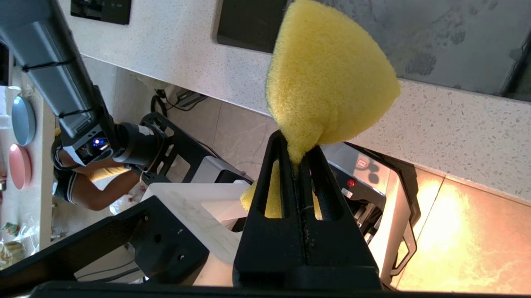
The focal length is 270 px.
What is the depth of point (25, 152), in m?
1.096
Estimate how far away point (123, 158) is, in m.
0.549
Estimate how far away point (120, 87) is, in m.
2.189
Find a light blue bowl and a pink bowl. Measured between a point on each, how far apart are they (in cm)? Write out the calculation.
Light blue bowl: at (23, 120), depth ≈ 105.5 cm
Pink bowl: at (18, 165), depth ≈ 111.4 cm
Gap across the image ≈ 19.7 cm
Depth gap = 111.4 − 105.5 = 5.9 cm
Distance = √(gap across the image² + depth gap²) = √(19.7² + 5.9²) = 20.6 cm
